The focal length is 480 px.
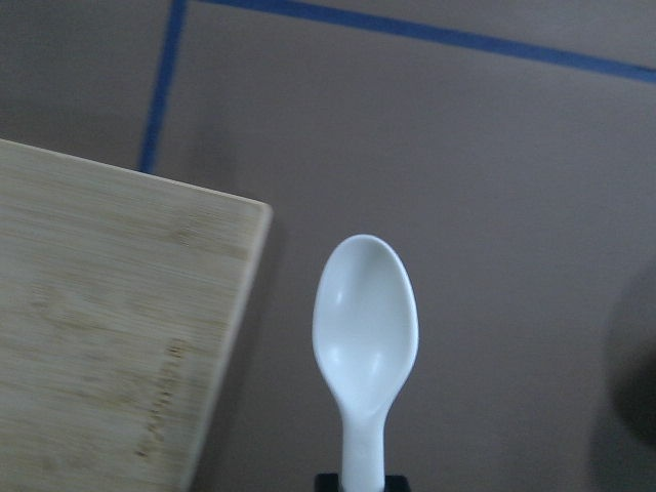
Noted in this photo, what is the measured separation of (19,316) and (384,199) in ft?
0.725

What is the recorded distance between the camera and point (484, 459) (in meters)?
0.297

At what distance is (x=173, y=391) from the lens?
27.2 centimetres

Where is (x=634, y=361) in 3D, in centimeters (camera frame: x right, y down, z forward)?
(19.8, 7.3, 30.7)

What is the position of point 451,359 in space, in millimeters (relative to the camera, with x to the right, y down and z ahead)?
(77, 69, 298)

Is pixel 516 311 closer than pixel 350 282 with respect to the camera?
No

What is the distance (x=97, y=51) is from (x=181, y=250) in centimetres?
13.1

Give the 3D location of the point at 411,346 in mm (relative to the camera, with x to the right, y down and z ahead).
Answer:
(30, 35, 171)

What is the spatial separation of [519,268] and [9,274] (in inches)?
11.88

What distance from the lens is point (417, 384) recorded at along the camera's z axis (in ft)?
0.970

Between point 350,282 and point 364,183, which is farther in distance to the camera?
point 364,183

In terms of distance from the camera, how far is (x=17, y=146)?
0.267 m

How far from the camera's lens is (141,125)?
0.285 m

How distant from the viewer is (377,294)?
0.179m

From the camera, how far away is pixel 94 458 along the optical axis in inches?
10.50

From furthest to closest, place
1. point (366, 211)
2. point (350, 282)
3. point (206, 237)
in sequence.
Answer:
point (366, 211) > point (206, 237) > point (350, 282)

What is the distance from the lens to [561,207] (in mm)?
306

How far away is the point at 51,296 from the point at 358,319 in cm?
19.1

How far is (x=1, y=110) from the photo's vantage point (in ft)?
0.915

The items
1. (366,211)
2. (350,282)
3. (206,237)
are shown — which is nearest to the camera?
(350,282)

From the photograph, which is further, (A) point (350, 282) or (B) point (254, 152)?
(B) point (254, 152)

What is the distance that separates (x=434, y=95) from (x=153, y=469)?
0.278 meters

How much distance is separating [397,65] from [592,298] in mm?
195
